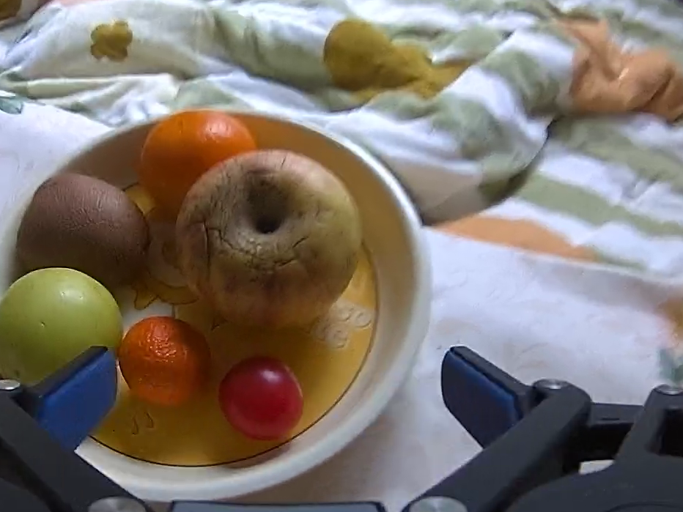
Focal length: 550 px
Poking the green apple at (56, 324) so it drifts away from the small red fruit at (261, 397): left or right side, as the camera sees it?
right
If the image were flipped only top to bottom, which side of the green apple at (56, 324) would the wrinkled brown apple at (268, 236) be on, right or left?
right
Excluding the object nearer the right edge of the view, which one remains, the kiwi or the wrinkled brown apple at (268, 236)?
the kiwi
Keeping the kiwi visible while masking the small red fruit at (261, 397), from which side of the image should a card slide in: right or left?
right
